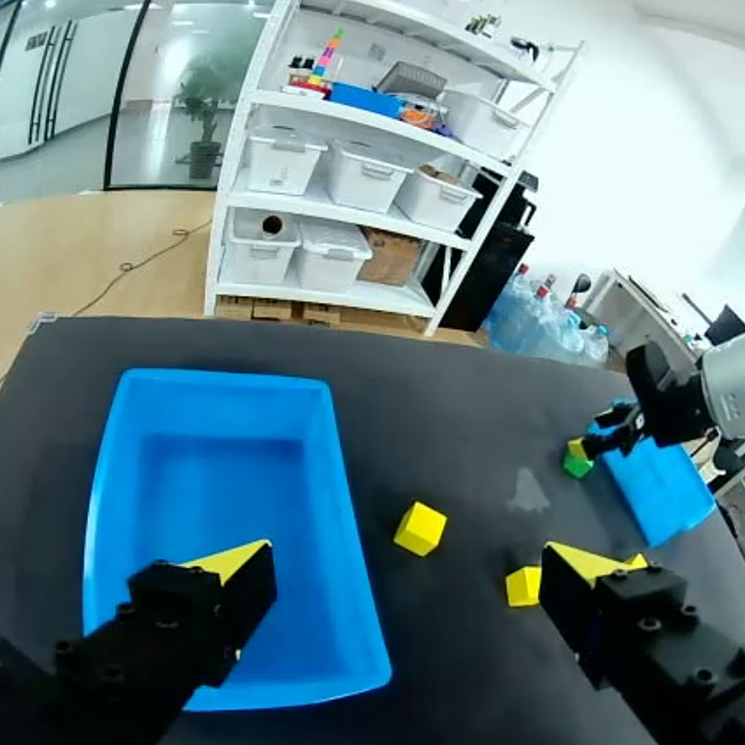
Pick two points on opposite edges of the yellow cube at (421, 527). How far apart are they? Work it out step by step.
Physical size ≈ 4.0 cm
Edges: (410, 551), (431, 508)
Size in pixels = √((431 − 410)² + (551 − 508)²) = 48 px
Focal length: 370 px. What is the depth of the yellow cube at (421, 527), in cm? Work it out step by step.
Depth = focal length × physical size / size in pixels = 370 × 4.0 / 48 = 30.8 cm
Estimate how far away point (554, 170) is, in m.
1.829
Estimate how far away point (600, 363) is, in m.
1.835
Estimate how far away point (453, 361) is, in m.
0.515
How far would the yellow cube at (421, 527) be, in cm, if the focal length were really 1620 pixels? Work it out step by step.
Depth = focal length × physical size / size in pixels = 1620 × 4.0 / 48 = 135.0 cm
